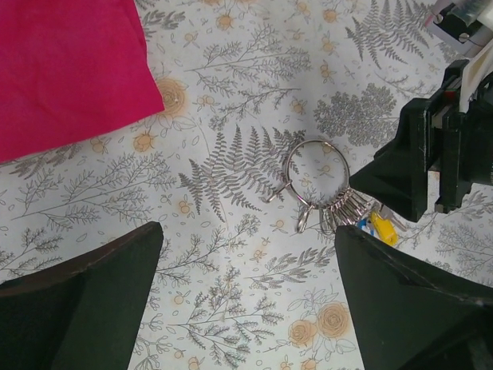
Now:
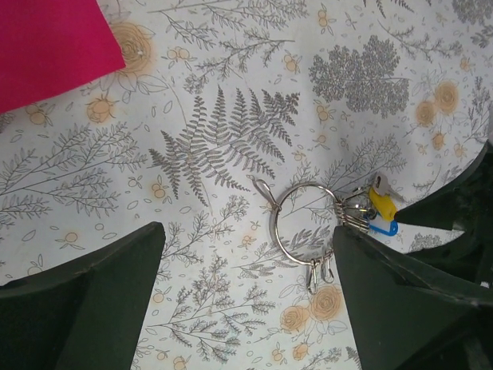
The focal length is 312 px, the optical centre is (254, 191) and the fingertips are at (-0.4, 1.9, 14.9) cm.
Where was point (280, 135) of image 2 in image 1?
[288, 164]
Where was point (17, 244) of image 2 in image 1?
[72, 244]
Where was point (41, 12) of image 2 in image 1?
[108, 73]
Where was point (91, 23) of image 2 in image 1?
[142, 79]
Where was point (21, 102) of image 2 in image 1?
[86, 135]
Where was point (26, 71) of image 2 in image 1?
[94, 113]
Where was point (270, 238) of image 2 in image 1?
[279, 254]
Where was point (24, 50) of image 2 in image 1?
[93, 99]
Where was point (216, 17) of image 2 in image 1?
[236, 72]
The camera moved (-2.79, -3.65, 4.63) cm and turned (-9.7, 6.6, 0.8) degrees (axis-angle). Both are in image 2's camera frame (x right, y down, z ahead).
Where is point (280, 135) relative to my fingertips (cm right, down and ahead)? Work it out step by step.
Same point in image 1: (288, 164)
Lens distortion: small
With the camera's turn undone = (288, 164) rotated by (9.7, -6.6, -0.8) degrees = (252, 109)
Parallax in x = 252 - 280 = -28 px
Pixels from centre = 252 - 254 = -2 px
Depth = (focal length * move right - pixels from centre * move ahead) / parallax = (312 * (-2.79) - (-2) * 4.63) / (-28) = (-870.48 - (-9.26)) / (-28) = -861.22 / (-28) = 30.8 cm
Right of the camera = (x - centre x) * depth / focal length = (280 - 254) * 30.8 / 312 = 2.6 cm
Down from the camera = (y - centre y) * depth / focal length = (135 - 191) * 30.8 / 312 = -5.5 cm
From the fingertips = (right, down, depth) - fingertips = (2.6, -5.5, 30.8) - (-0.4, 1.9, 14.9) = (3.0, -7.4, 15.9) cm
If I closed now, would that point be between the fingertips? no
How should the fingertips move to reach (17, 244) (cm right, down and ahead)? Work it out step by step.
Same point in image 1: (72, 244)
Lens distortion: small
With the camera's turn undone = (72, 244) rotated by (9.7, -6.6, -0.8) degrees = (24, 196)
Parallax in y = 196 - 244 = -48 px
Pixels from centre = 196 - 191 = 5 px
Depth = (focal length * move down - pixels from centre * move ahead) / parallax = (312 * (-3.65) - 5 * 4.63) / (-48) = (-1138.8 - 23.15) / (-48) = -1161.95 / (-48) = 24.2 cm
Right of the camera ≈ -18.7 cm
Down from the camera ≈ 4.2 cm
From the fingertips = (right, down, depth) - fingertips = (-18.7, 4.2, 24.2) - (-0.4, 1.9, 14.9) = (-18.3, 2.3, 9.3) cm
If I closed now, would that point be between the fingertips? no
